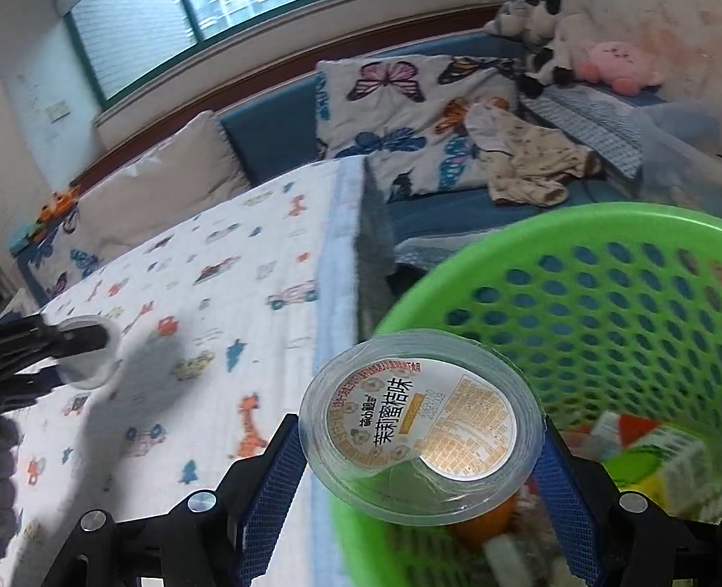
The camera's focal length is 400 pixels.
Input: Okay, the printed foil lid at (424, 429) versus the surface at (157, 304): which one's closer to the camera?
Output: the printed foil lid at (424, 429)
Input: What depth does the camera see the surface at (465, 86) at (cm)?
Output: 100.2 cm
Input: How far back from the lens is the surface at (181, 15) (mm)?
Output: 1561 mm
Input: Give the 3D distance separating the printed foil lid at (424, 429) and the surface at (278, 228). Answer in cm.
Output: 35.8 cm
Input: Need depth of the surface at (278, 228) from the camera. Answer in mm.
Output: 429 mm
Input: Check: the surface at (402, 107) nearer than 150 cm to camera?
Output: yes
